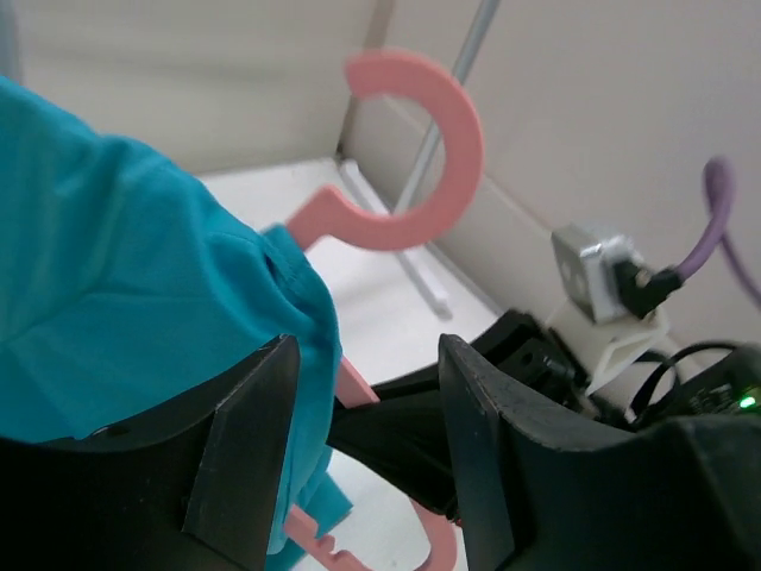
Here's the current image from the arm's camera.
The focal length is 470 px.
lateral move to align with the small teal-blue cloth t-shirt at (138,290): 0.09 metres left
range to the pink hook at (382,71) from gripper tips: 0.10 metres
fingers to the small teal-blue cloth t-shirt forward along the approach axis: 0.03 metres
